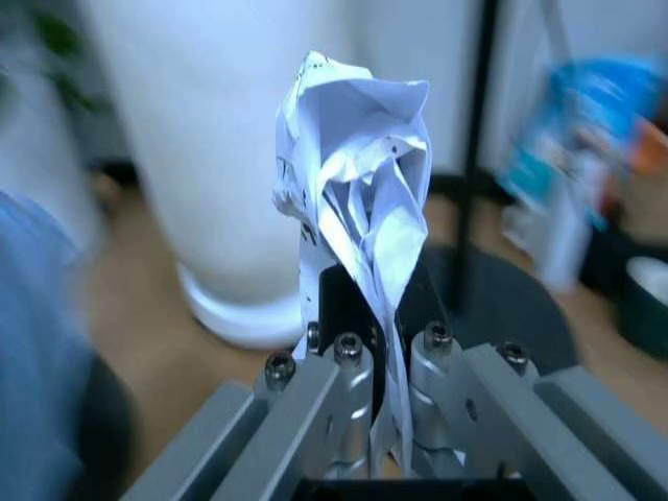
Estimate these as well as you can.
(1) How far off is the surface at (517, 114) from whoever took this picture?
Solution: 85.7 cm
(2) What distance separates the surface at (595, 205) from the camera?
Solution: 66.4 cm
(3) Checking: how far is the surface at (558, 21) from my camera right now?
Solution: 75.3 cm
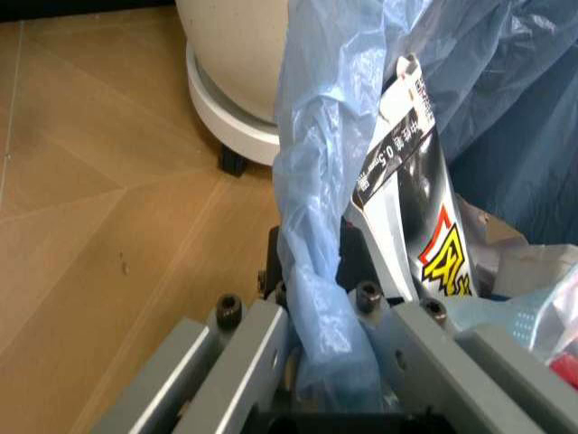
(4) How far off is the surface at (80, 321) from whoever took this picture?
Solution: 45.6 cm
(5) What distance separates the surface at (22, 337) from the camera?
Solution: 43.8 cm
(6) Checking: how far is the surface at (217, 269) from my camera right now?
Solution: 51.4 cm
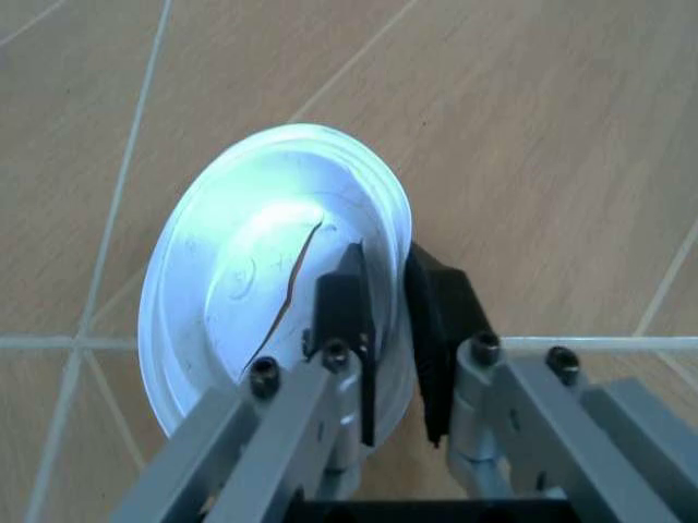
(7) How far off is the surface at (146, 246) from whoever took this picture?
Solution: 14.9 cm
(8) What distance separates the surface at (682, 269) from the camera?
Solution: 13.2 cm
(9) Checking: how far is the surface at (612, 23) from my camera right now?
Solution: 16.8 cm
